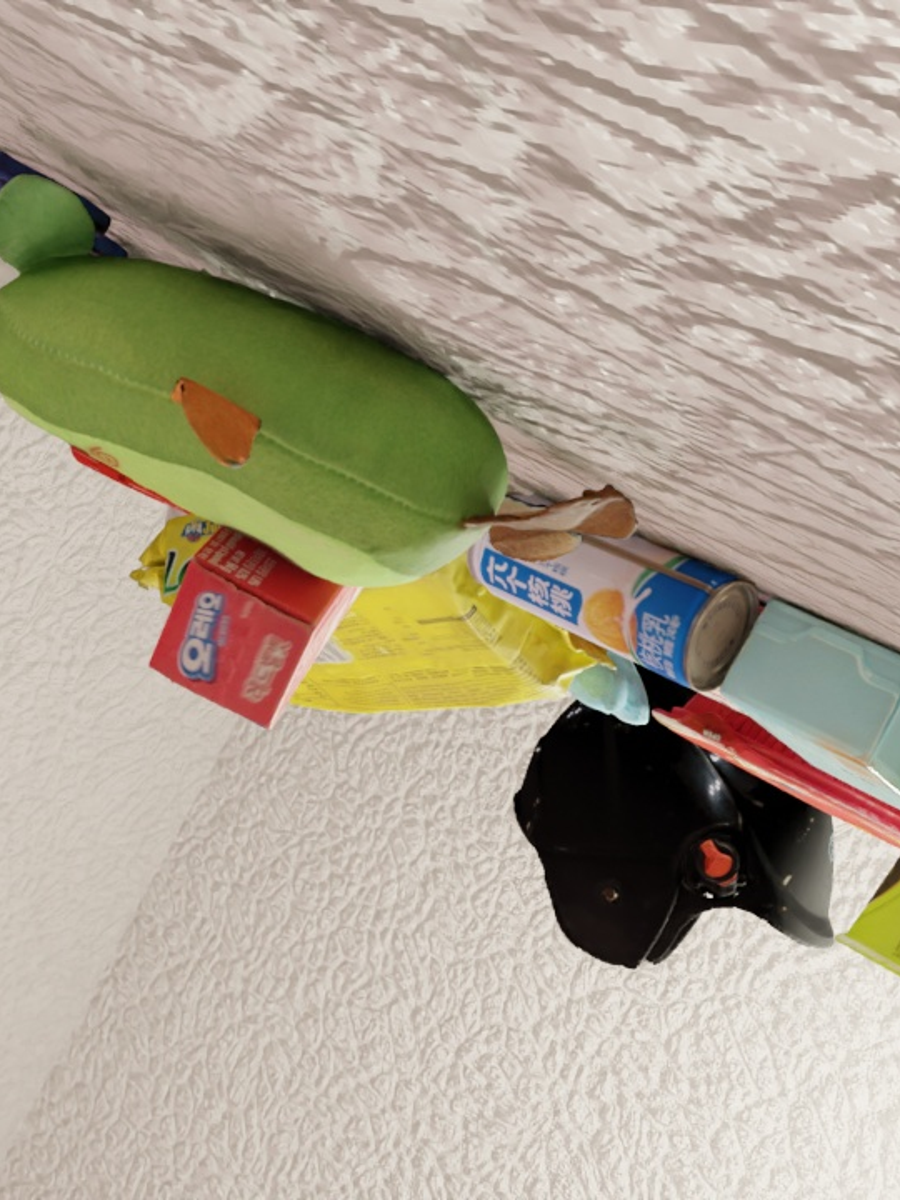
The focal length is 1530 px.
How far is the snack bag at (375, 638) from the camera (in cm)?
86.0
